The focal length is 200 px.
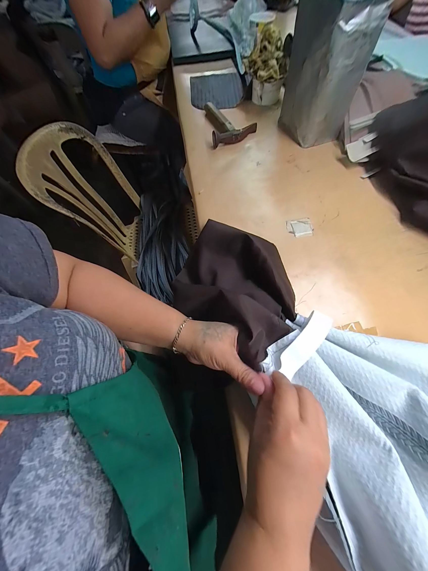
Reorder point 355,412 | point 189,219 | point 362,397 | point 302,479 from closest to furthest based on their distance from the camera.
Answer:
point 302,479 → point 355,412 → point 362,397 → point 189,219

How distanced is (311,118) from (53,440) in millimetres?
700

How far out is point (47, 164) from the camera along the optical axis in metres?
0.62

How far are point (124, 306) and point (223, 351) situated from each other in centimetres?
13.7

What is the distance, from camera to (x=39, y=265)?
20.3 centimetres

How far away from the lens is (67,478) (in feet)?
0.42

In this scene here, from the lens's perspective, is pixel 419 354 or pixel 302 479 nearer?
pixel 302 479

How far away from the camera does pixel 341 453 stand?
0.22 meters

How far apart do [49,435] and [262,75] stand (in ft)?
2.74

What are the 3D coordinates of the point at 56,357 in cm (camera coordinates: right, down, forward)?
(-11.7, 5.3, 15.0)

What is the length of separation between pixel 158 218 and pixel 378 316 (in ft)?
2.67

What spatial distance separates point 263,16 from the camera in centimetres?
76.7

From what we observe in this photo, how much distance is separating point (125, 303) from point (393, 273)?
1.462ft

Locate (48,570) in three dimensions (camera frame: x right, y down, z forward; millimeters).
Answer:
(-85, 147, 105)

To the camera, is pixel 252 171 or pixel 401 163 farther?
pixel 252 171

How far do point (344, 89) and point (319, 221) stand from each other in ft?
0.98

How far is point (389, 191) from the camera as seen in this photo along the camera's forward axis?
43.2 cm

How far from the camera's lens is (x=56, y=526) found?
11.5 cm

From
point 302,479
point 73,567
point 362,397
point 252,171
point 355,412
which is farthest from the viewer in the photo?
point 252,171

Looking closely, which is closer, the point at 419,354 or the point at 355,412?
the point at 355,412

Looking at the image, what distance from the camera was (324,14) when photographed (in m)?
0.38

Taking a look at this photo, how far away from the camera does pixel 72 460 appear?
0.14 meters

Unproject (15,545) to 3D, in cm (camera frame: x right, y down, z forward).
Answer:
(-10.0, 13.1, 10.3)
